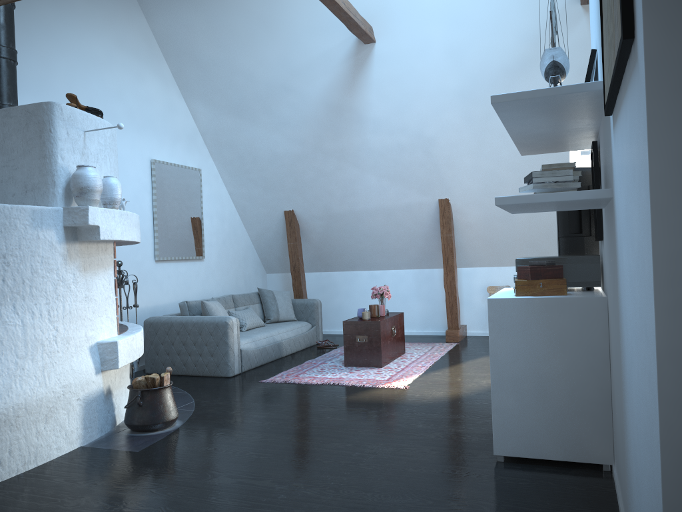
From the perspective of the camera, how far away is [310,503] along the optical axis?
2.86m

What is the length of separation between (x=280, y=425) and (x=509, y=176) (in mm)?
4372

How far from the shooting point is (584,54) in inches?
234

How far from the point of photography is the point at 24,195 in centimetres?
403

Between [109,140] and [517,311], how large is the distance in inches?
131

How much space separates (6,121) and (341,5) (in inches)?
119

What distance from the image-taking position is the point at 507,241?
778cm

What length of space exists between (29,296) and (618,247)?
336 centimetres

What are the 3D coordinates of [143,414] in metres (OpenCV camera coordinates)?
(-1.39, 1.12, 4.17)

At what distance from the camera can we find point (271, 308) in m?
7.77

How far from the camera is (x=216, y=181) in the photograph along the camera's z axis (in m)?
8.19

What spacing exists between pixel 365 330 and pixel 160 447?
2848 mm

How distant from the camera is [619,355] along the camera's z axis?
7.83ft

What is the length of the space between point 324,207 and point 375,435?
15.4ft

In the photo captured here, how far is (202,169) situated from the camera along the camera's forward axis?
789 centimetres

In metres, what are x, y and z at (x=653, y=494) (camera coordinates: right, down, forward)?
(0.75, 0.57, 1.43)

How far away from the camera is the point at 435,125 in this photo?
691 cm

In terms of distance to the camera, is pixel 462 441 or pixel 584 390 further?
pixel 462 441

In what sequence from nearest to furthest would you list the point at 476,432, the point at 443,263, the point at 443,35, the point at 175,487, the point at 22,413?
1. the point at 175,487
2. the point at 22,413
3. the point at 476,432
4. the point at 443,35
5. the point at 443,263

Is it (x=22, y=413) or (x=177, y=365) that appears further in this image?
(x=177, y=365)

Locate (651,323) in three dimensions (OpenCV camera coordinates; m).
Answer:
(0.69, 0.15, 1.32)

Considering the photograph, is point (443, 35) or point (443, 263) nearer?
point (443, 35)

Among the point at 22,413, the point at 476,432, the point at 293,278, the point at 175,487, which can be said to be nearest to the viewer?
the point at 175,487
